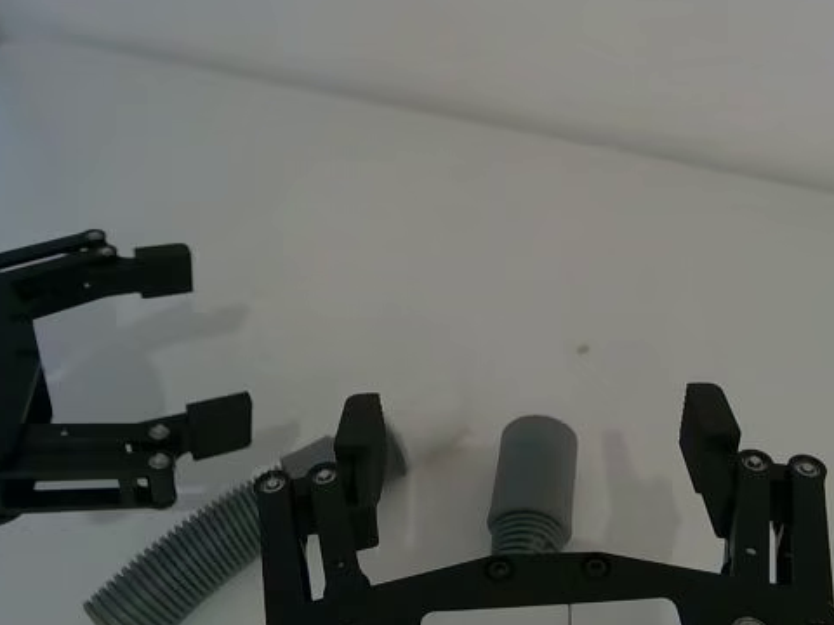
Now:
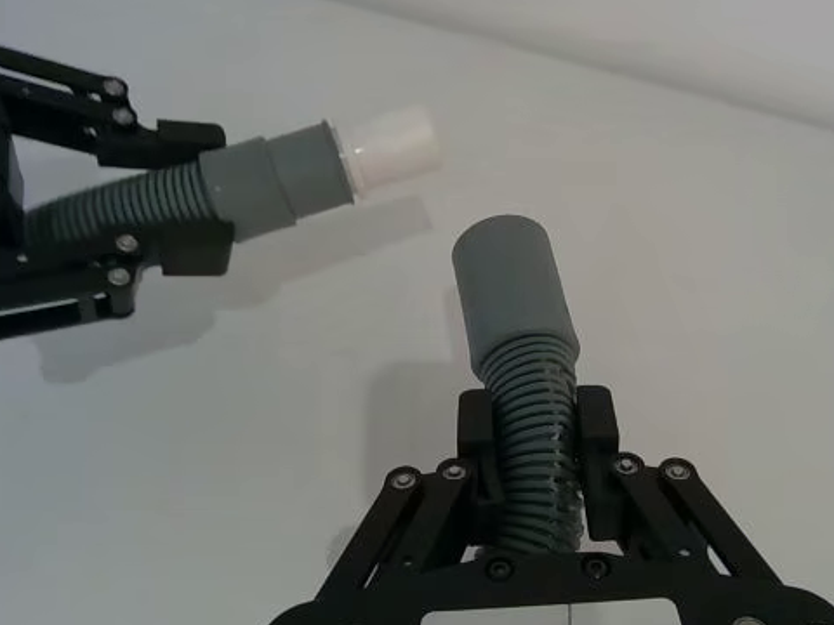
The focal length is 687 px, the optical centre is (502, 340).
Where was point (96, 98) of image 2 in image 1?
moved
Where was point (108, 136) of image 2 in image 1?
moved
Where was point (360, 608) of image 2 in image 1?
on the gripper
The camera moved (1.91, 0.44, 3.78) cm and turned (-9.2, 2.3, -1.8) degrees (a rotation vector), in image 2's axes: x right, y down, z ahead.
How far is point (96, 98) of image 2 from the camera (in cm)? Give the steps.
Same point in image 1: it moved, so can't triangulate
Depth ~ 16.3 cm
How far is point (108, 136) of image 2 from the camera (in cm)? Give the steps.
Same point in image 1: it moved, so can't triangulate
Depth ~ 16.3 cm
